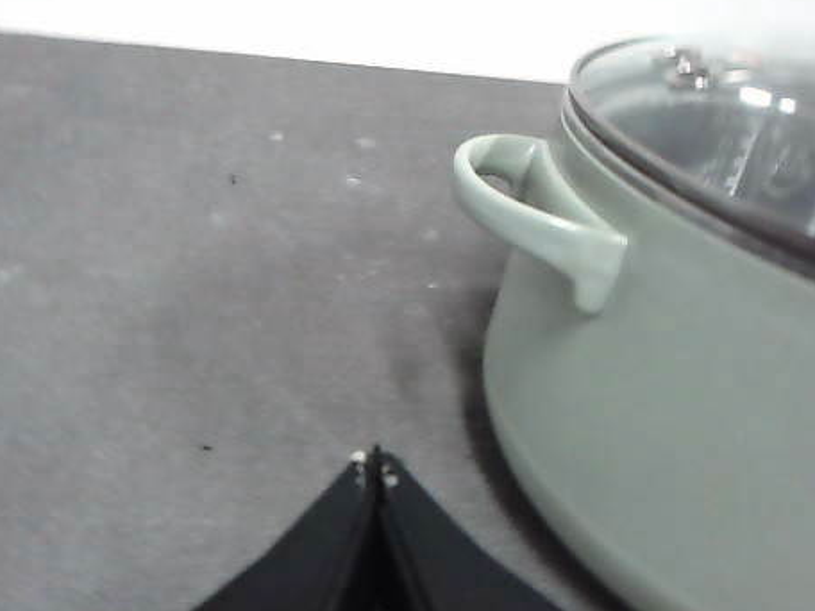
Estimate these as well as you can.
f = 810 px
Input: How far past the fingertips, in the pointing direction, is the pot seen at (719, 372)? Report lengths in cm. Leave out the unit.
Output: 8.5
Input: Please say whether the pot seen at (719, 372) lies to the right of the robot's hand.
Output: yep
